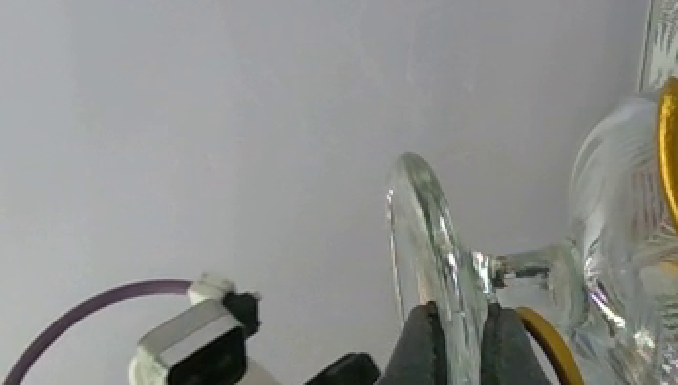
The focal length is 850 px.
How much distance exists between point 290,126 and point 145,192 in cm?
15.4

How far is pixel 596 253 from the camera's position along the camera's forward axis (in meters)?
0.170

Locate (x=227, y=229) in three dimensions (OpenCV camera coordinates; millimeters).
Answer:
(-108, 38, 883)

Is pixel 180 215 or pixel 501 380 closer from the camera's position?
pixel 501 380

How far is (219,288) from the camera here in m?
0.411

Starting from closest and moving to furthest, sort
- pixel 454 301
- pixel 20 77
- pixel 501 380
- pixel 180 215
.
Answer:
pixel 501 380
pixel 454 301
pixel 20 77
pixel 180 215

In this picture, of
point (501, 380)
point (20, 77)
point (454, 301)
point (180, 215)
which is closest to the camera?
point (501, 380)

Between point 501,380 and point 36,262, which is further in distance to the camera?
point 36,262

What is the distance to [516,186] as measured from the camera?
0.903 meters

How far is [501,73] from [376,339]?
1.064 ft

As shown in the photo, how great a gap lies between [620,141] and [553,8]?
71.5cm

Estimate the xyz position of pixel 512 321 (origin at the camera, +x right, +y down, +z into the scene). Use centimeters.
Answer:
(2.6, 1.9, 12.2)

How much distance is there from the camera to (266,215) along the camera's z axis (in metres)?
0.883

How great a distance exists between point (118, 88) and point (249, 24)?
135mm

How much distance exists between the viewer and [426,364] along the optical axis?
106mm

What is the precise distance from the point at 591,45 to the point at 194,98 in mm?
402

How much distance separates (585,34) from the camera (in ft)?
2.801

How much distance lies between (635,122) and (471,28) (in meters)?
0.695

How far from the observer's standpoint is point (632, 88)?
0.878 m

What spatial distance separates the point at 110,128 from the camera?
0.838 metres

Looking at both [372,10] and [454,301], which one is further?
[372,10]

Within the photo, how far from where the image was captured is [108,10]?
0.802 metres

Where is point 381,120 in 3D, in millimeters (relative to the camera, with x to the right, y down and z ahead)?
(46, -73, 861)
